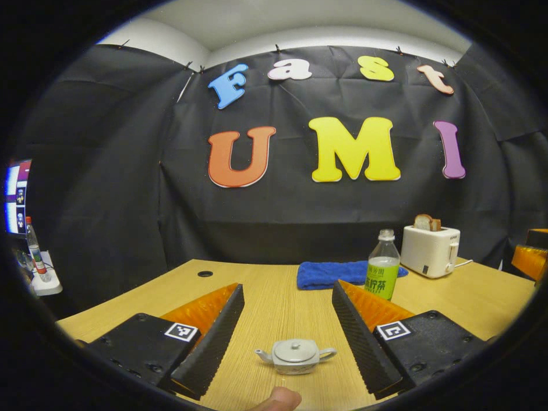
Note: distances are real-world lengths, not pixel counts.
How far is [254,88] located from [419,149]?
2.714 ft

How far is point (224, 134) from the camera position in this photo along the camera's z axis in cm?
77.9

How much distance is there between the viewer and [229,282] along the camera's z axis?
19.48 inches

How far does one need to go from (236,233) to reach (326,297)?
435 millimetres

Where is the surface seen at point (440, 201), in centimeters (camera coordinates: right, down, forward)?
(63.3, -2.4, 50.0)

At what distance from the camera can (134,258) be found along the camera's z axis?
0.604 metres

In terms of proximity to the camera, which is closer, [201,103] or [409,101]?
[409,101]

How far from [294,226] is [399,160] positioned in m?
0.483

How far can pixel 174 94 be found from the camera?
0.810m

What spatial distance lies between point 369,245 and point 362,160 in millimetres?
351

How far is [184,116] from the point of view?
2.674 ft

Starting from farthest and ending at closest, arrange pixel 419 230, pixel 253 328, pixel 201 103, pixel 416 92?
pixel 201 103 > pixel 416 92 > pixel 419 230 > pixel 253 328

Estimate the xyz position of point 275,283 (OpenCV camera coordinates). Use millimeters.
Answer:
(2, 253, 489)

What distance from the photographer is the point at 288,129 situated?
702 mm

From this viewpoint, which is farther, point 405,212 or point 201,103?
point 201,103

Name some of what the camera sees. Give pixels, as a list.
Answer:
- teapot (295,356)

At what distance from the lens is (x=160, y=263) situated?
71.5 cm

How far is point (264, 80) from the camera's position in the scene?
0.763 meters
